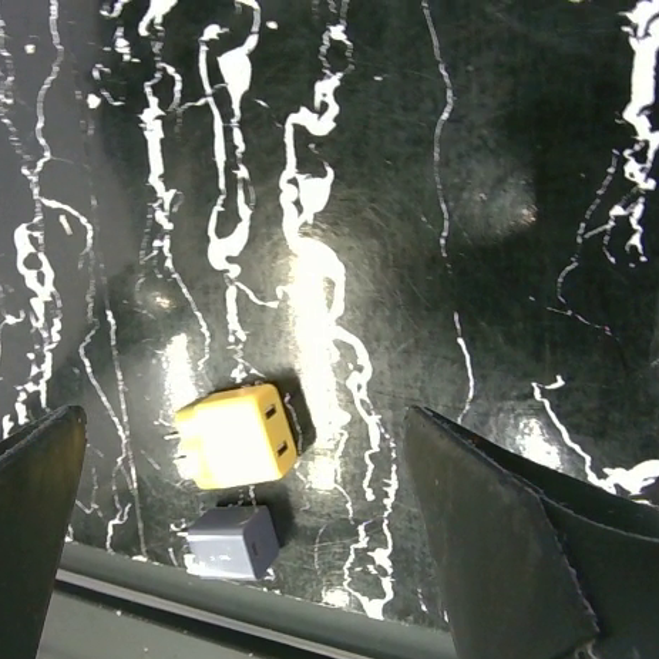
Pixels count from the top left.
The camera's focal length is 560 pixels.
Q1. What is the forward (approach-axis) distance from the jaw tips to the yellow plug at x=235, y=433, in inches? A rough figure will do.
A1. 2

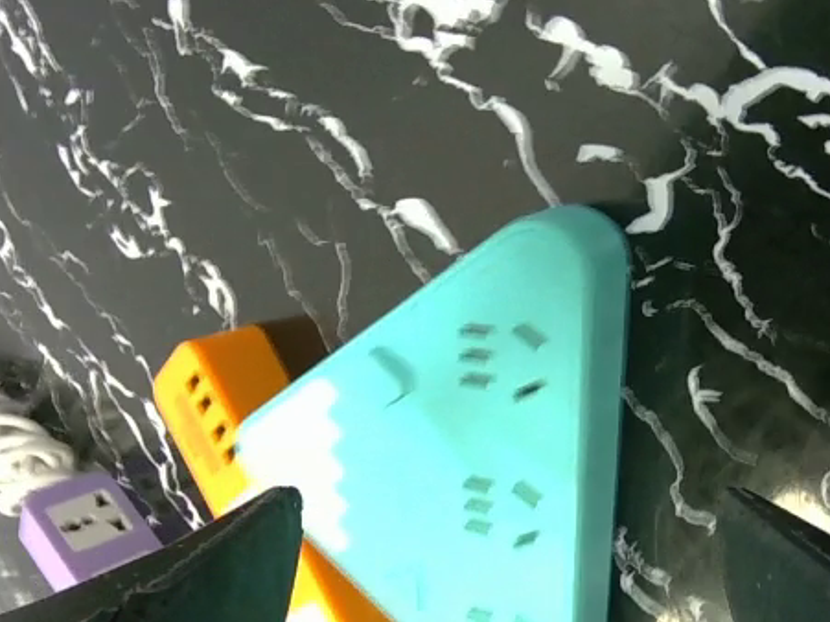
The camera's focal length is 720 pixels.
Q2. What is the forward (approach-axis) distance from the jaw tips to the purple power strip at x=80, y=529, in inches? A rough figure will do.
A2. 5

